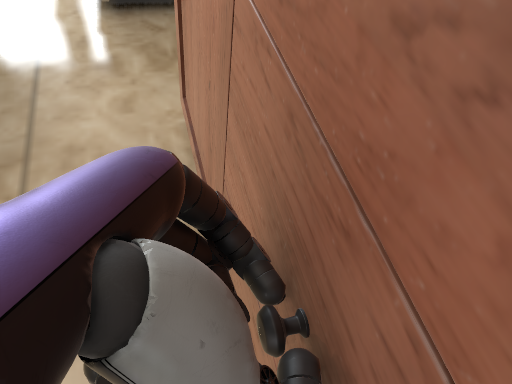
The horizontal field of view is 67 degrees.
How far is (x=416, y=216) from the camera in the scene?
13.2 cm

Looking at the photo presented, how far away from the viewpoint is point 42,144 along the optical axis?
94.7cm

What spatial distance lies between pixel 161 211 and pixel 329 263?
0.096 m

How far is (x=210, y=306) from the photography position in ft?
0.442

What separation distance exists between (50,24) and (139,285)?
56.80 inches

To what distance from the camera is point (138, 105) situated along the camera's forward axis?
1.071 metres

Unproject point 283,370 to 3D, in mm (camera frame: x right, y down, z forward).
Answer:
(16, 106, 228)

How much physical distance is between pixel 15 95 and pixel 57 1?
20.80 inches

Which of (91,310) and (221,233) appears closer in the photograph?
(91,310)

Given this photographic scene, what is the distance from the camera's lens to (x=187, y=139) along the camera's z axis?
1.009m

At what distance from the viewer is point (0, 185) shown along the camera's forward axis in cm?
86.0

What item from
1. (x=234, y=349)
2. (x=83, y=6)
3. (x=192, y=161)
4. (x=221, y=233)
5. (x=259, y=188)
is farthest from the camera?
(x=83, y=6)

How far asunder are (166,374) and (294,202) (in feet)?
0.478

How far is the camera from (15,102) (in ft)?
3.373

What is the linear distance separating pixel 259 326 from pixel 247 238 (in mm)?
64

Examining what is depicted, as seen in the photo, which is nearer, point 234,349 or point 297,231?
point 234,349

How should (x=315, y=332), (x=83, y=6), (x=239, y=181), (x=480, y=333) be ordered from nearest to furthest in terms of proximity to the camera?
(x=480, y=333), (x=315, y=332), (x=239, y=181), (x=83, y=6)

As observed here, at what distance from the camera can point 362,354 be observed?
0.613 feet

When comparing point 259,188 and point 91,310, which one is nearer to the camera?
point 91,310

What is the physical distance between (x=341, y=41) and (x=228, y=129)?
0.274m

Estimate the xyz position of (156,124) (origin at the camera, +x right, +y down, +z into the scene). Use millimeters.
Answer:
(-268, -182, 1032)

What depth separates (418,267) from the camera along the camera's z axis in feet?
0.442

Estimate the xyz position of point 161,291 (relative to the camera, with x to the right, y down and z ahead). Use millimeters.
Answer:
(-31, 32, 124)
